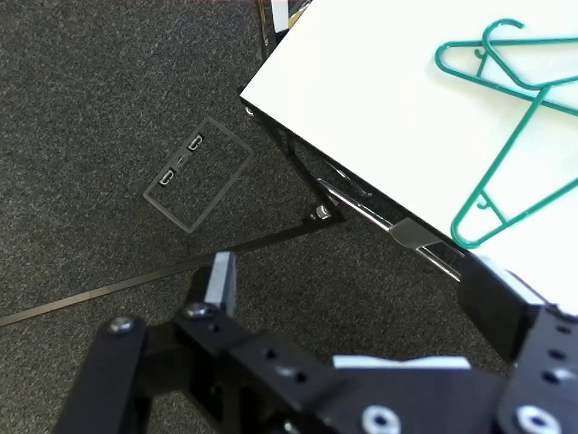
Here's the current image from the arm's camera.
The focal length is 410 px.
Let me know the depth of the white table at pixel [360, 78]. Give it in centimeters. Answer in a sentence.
The z-distance from the camera to the white table at pixel [360, 78] is 57.0 centimeters.
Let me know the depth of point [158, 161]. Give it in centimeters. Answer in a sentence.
The z-distance from the camera to point [158, 161] is 133.1 centimeters.
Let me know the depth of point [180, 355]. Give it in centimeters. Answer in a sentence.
The z-distance from the camera to point [180, 355] is 10.6 centimeters.
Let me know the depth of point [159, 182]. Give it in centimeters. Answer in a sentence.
The z-distance from the camera to point [159, 182] is 132.1 centimeters.
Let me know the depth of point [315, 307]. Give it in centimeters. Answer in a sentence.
The z-distance from the camera to point [315, 307] is 124.8 centimeters.
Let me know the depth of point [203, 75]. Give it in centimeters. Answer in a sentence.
The z-distance from the camera to point [203, 75] is 137.1 centimeters.
